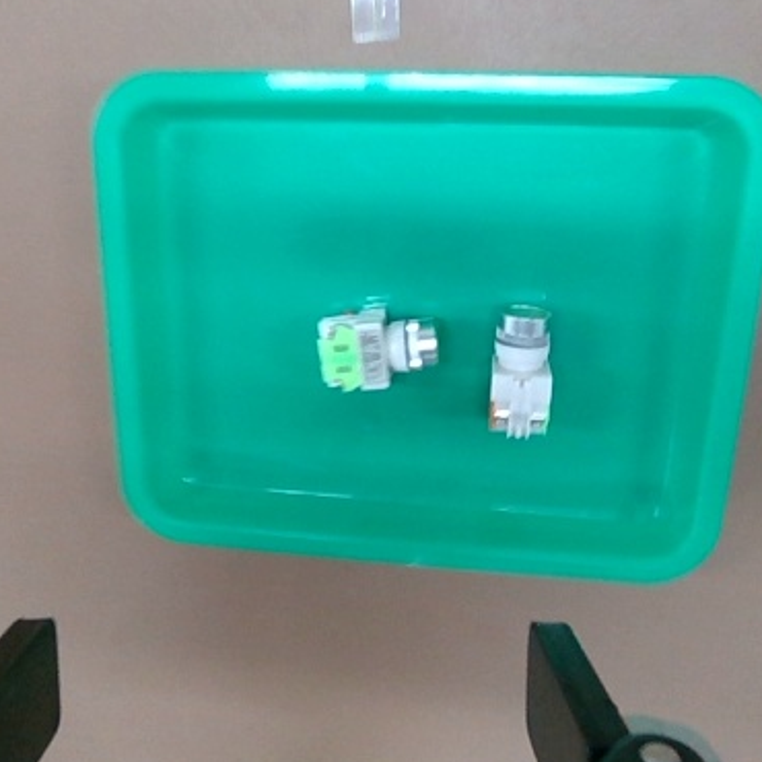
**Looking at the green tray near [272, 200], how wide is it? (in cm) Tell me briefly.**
The span of the green tray near [272, 200] from edge to edge is 33.5cm.

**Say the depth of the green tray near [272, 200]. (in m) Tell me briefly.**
The estimated depth of the green tray near [272, 200] from the camera is 0.436m.

